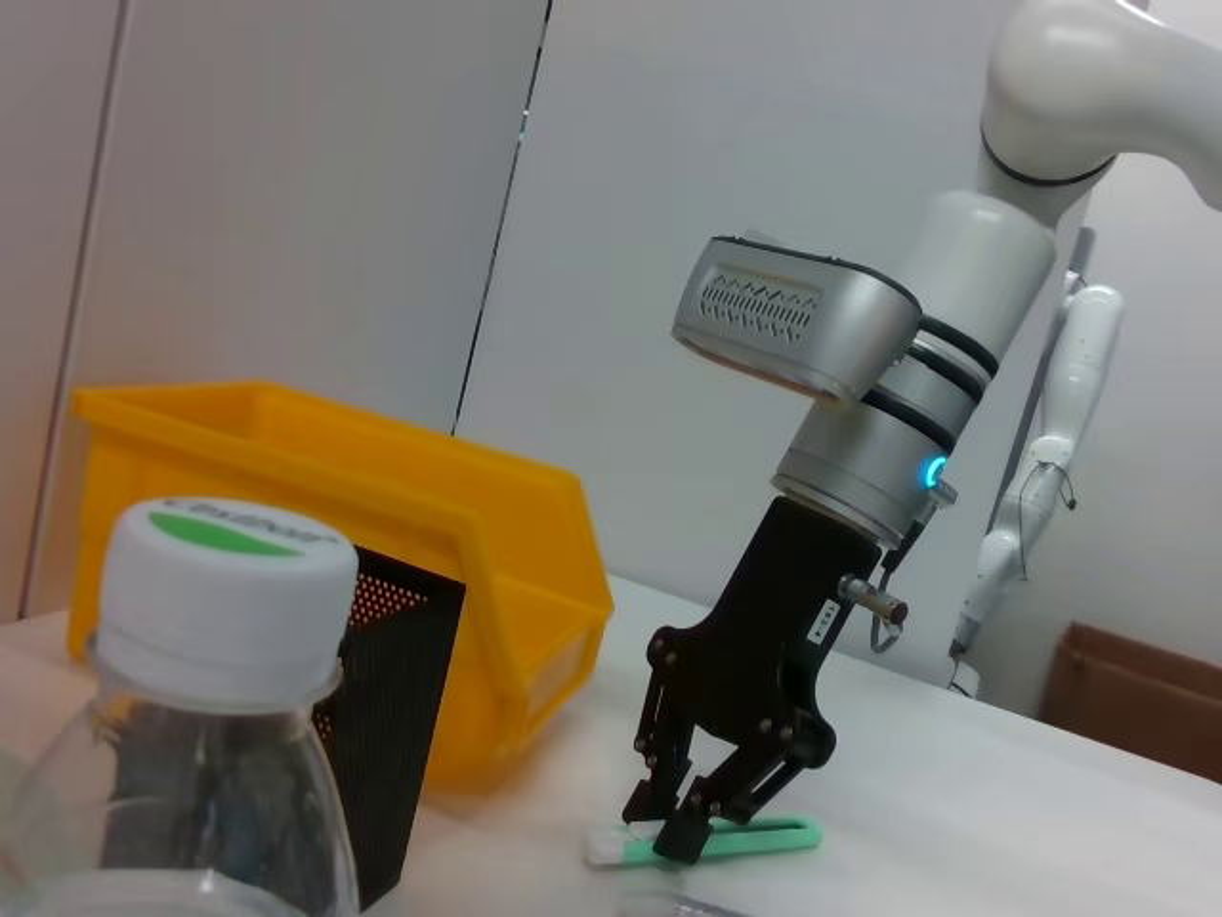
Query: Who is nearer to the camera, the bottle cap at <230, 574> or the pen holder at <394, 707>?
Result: bottle cap
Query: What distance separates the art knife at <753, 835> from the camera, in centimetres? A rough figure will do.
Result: 49
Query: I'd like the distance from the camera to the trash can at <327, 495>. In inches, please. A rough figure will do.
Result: 18
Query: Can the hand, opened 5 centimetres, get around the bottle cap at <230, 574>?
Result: Yes.
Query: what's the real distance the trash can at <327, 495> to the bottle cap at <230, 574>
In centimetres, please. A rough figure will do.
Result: 32
